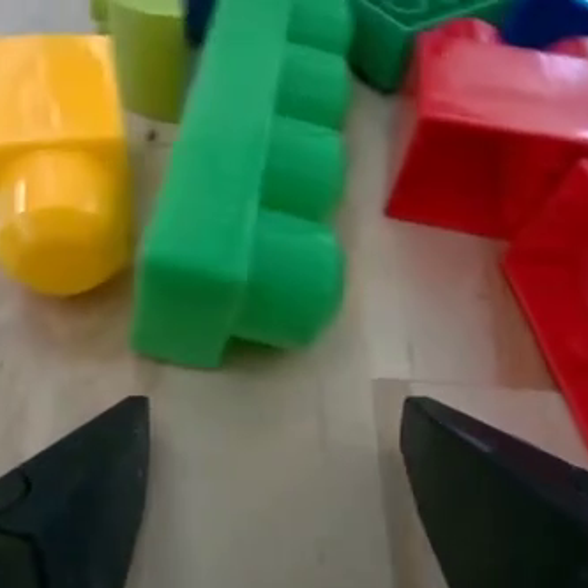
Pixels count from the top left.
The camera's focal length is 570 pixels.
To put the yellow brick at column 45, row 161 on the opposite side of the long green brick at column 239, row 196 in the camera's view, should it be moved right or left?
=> right
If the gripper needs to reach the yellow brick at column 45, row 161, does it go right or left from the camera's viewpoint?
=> left
